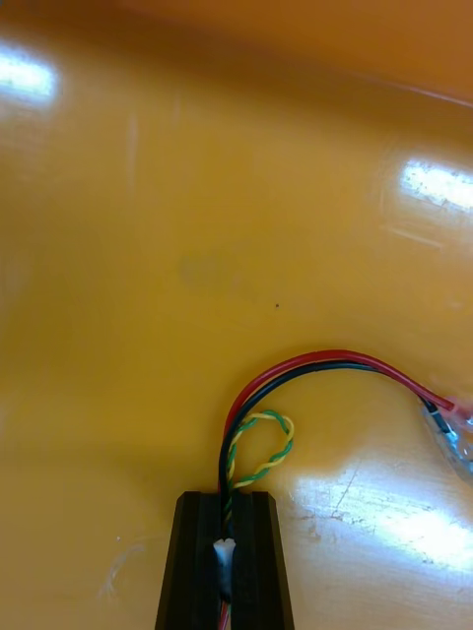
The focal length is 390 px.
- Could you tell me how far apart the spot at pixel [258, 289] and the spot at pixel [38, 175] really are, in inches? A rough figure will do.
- 2 in.
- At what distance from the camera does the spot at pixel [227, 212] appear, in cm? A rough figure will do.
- 8 cm.
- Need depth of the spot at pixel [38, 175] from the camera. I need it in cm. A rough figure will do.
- 8 cm.
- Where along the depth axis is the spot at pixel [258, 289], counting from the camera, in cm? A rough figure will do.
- 9 cm.
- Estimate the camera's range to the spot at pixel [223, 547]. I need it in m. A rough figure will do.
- 0.08 m.
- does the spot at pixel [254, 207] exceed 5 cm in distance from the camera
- Yes.
